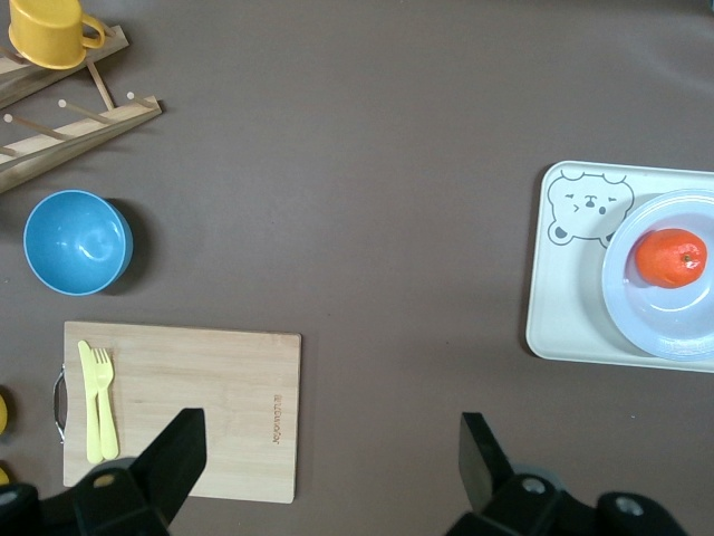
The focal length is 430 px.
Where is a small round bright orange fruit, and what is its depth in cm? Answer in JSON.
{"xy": [671, 256], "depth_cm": 52.5}
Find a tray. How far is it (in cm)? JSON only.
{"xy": [569, 326], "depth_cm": 58.6}
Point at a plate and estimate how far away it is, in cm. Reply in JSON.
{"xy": [667, 323], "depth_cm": 58.2}
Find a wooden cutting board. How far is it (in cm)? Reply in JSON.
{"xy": [237, 374], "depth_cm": 59.1}
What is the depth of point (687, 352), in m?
0.579
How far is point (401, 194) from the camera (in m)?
0.587
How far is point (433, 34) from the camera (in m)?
0.574
